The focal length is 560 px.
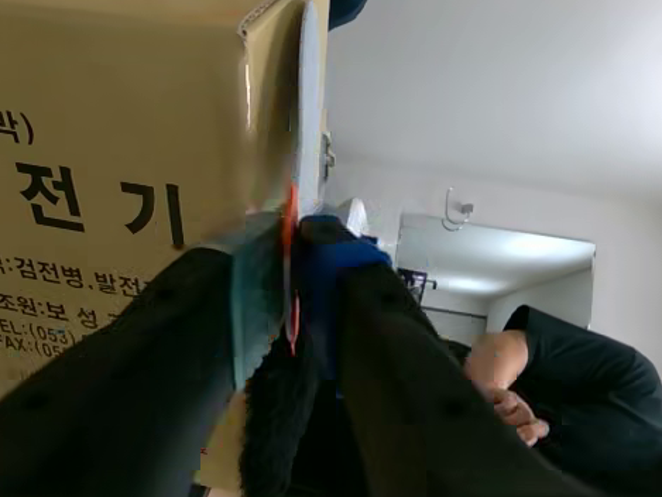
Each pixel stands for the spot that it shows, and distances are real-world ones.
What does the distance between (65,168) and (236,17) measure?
59 millimetres

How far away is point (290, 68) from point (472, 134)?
6.641ft

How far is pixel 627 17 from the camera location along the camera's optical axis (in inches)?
50.40

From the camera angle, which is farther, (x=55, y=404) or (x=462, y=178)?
(x=462, y=178)

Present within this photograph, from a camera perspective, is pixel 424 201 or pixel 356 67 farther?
pixel 424 201

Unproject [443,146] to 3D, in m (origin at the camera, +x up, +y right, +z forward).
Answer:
(0.415, 0.458, 2.213)

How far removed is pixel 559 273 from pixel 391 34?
63.08 inches

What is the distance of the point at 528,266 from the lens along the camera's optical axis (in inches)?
103.18

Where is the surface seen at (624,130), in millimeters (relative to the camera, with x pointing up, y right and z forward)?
(395, 986, 1799)

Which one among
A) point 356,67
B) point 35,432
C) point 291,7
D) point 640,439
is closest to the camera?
point 35,432

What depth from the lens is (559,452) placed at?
0.865 meters

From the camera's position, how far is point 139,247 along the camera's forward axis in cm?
15.0

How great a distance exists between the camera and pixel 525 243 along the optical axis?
248.4 centimetres

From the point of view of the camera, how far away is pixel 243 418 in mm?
182

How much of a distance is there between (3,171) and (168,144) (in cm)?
4.9

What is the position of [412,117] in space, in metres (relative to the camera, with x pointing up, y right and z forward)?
(0.486, 0.304, 2.026)

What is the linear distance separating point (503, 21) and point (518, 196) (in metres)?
1.227

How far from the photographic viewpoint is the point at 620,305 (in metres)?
2.349

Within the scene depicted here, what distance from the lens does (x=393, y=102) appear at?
1.941 metres

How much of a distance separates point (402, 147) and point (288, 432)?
218.5 centimetres

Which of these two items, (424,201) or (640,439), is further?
(424,201)

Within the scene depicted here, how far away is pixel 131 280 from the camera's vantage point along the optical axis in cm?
15.8

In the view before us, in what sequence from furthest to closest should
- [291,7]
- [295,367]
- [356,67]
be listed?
[356,67] > [295,367] > [291,7]
